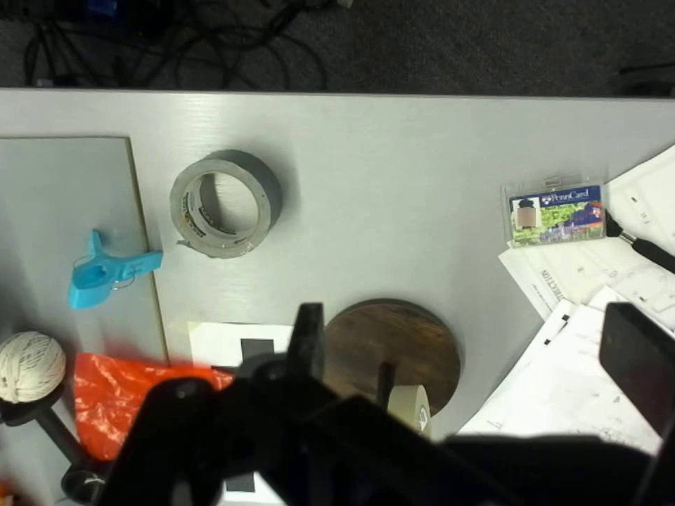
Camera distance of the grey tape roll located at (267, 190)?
0.517m
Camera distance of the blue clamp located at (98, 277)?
0.540m
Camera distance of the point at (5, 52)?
1.378m
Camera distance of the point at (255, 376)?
0.116m
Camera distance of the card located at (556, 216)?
0.510m
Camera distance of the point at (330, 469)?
0.095m
